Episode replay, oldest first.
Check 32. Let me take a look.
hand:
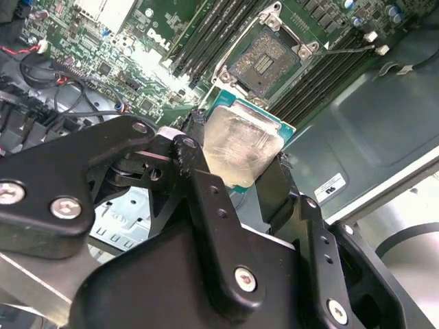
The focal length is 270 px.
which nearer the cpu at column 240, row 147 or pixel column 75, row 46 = the cpu at column 240, row 147
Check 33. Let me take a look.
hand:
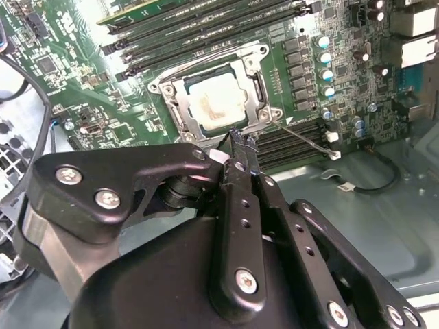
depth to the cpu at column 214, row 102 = 8.9 inches
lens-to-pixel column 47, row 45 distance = 8.2 inches
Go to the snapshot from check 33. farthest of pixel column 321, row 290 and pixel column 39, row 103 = pixel column 39, row 103
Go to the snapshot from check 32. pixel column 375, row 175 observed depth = 8.4 inches
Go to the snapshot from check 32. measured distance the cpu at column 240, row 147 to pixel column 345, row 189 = 5.3 inches
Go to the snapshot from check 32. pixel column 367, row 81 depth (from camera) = 11.5 inches
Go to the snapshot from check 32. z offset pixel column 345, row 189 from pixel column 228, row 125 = 3.7 inches
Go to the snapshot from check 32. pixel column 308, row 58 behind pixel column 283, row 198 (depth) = 6.2 inches
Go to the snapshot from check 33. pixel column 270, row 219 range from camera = 4.0 inches
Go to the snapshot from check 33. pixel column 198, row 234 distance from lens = 3.1 inches
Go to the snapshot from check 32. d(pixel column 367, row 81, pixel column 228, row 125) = 9.1 inches
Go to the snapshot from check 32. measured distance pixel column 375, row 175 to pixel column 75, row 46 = 12.3 inches
